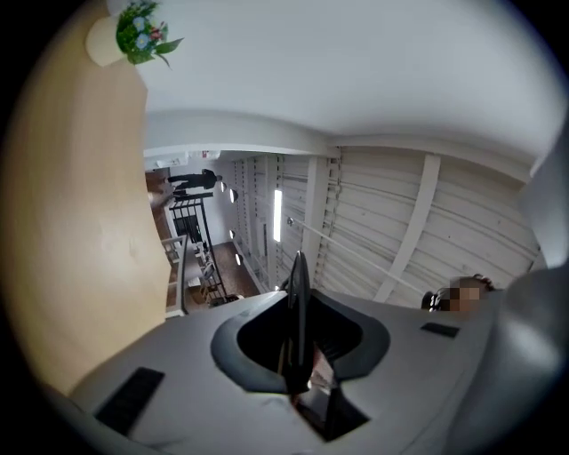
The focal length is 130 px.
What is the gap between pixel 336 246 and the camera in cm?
254.0

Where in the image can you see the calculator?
[296,279]

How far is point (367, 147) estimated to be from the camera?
1.629 metres

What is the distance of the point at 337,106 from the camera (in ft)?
2.431

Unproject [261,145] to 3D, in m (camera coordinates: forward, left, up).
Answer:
(1.223, 0.337, 0.792)

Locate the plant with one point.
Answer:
(137, 31)

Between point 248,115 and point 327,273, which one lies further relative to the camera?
point 327,273

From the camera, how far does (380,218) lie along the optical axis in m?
1.738

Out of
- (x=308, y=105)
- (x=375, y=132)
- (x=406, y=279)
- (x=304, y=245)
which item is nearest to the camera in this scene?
(x=308, y=105)

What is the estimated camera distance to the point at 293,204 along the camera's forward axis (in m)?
3.388

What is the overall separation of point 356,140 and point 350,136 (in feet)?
0.330

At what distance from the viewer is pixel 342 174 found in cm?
207.6

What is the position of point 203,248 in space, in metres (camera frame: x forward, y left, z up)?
(2.927, 2.291, -0.626)

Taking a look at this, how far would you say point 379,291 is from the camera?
5.224 ft

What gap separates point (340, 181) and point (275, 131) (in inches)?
53.43

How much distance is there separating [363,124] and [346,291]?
281.2 cm

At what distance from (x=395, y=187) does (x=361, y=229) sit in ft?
2.687

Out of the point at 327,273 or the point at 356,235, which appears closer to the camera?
the point at 356,235

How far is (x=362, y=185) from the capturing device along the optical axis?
1.853 m
